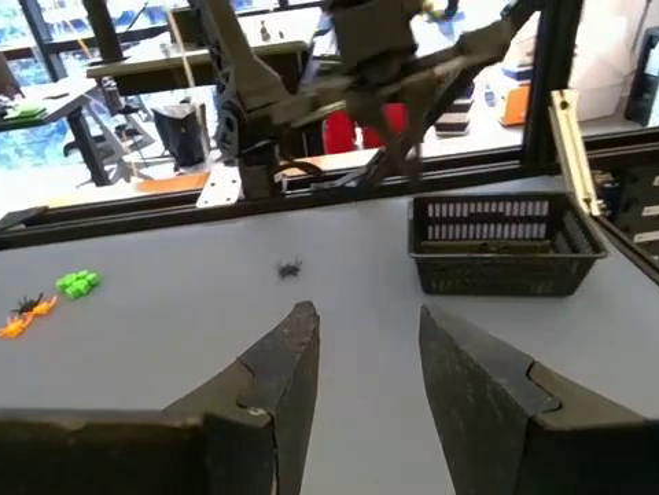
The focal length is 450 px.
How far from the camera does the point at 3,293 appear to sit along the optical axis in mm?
483

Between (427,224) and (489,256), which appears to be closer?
(489,256)

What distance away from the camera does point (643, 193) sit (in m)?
0.592

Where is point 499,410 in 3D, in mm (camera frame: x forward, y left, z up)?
(66, -25, -24)

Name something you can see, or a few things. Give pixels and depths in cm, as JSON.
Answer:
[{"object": "black tray", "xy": [505, 241], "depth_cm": 46.3}, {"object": "black spider", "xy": [290, 268], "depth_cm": 46.7}]

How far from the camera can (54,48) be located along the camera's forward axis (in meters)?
2.769

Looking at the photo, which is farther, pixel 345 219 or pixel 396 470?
pixel 345 219

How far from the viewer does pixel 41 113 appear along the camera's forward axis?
5.231 feet

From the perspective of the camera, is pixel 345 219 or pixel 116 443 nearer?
pixel 116 443

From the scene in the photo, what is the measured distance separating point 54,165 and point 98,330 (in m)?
3.046

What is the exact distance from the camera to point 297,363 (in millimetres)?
74

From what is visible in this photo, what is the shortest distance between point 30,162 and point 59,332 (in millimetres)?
3084

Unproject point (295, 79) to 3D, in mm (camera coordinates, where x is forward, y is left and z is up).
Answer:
(900, 69, 340)

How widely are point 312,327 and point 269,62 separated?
0.888 meters

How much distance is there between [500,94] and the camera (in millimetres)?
3033

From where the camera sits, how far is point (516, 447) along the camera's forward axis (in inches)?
2.42

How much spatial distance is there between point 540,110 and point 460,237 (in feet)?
0.663

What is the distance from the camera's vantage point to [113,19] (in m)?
0.897
